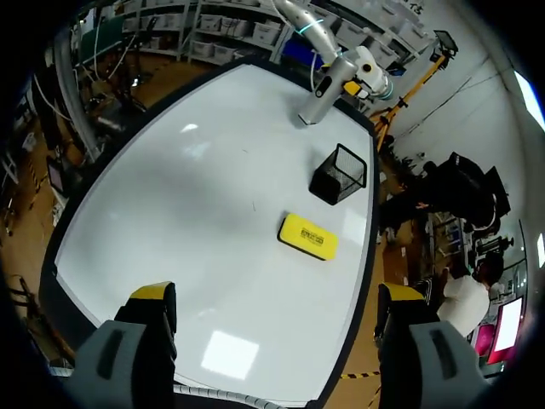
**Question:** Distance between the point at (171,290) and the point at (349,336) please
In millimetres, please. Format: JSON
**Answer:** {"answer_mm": 362}

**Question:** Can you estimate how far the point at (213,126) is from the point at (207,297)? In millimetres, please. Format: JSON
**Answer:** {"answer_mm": 346}

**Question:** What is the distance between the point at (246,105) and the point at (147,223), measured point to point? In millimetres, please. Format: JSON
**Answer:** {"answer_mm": 378}

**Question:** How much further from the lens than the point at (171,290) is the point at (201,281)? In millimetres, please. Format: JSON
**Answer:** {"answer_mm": 158}

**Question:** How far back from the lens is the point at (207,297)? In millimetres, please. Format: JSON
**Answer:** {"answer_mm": 234}

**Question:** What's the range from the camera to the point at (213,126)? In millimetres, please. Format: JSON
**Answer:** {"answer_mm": 358}

